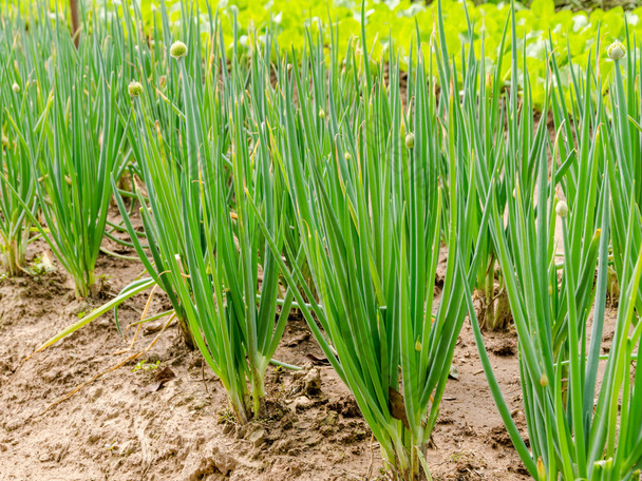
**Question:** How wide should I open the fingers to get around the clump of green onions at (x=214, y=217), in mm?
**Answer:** About 165mm.

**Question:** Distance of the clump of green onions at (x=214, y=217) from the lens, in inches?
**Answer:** About 44.6in.

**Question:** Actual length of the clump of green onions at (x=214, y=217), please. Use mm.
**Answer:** About 440mm.

